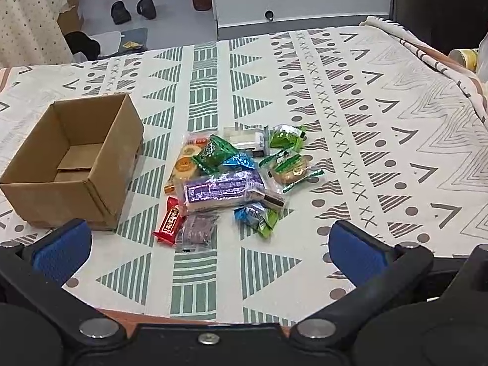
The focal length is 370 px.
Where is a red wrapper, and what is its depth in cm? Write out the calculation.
Location: (169, 227)
Edge pixels: (162, 241), (178, 205)
Span in pixels = √((178 − 162)² + (241 − 205)²) = 39 px
Physical span ≈ 5.3 cm
Depth = focal length × physical span / span in pixels = 370 × 5.3 / 39 = 50.3 cm
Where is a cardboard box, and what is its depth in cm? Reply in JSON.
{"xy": [73, 166], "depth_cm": 60.1}
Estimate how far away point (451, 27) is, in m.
0.70
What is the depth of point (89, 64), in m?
0.90
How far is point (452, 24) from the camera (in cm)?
70.1
